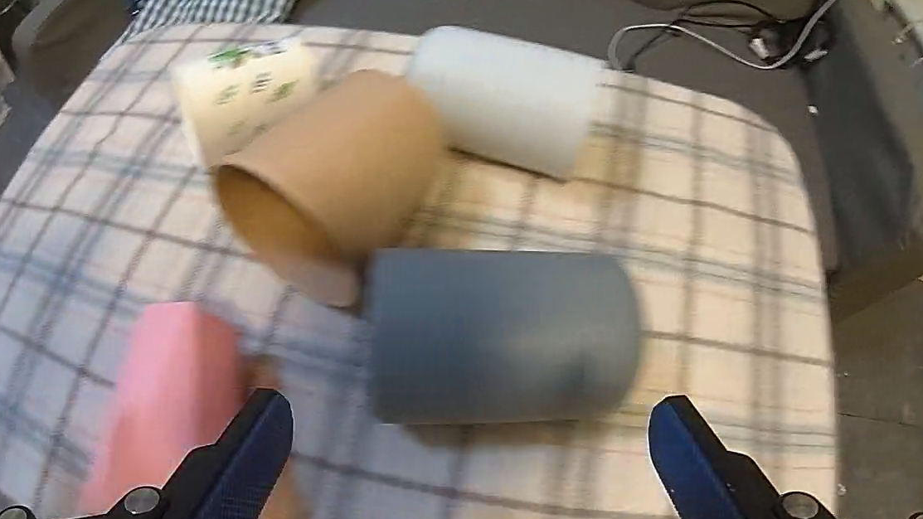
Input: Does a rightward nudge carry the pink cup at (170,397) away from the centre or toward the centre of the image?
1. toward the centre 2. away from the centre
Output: 1.
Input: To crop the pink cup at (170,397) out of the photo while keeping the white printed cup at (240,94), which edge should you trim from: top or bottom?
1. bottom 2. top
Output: 1.
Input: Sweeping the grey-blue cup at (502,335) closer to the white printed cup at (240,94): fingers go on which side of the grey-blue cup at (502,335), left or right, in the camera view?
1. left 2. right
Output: 2.
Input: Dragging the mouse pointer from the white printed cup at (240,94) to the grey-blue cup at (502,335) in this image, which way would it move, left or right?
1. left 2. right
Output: 2.
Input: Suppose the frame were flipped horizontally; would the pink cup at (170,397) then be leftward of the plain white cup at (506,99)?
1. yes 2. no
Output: 2.
